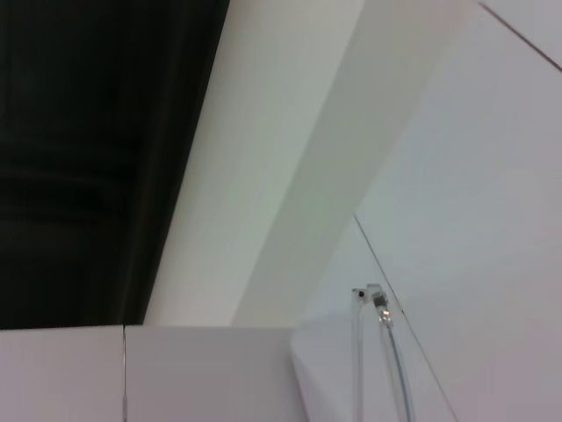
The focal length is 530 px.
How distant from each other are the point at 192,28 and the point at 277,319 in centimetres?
133.4

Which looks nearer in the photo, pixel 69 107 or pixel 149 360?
pixel 149 360

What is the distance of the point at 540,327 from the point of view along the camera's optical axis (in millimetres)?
576

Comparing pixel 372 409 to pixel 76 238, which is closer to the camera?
pixel 372 409

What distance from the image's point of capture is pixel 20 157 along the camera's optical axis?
2.56 meters

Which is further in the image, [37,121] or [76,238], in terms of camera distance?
[76,238]

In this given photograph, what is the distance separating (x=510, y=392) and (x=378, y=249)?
0.32 m

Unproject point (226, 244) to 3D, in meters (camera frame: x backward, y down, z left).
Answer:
(-1.931, 0.117, 0.221)

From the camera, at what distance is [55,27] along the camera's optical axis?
221.1cm

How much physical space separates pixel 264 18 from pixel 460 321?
4.222 ft

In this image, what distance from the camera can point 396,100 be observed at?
1.15m

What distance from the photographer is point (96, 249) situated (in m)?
3.02

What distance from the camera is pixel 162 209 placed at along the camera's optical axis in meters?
2.83

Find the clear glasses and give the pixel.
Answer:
(357, 352)

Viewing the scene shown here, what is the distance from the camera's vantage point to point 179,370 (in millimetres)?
1085

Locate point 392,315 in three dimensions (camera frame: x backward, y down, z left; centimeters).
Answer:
(-83.3, 16.0, -16.6)

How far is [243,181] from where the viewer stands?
178.9 cm

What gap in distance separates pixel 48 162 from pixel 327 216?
1.81m
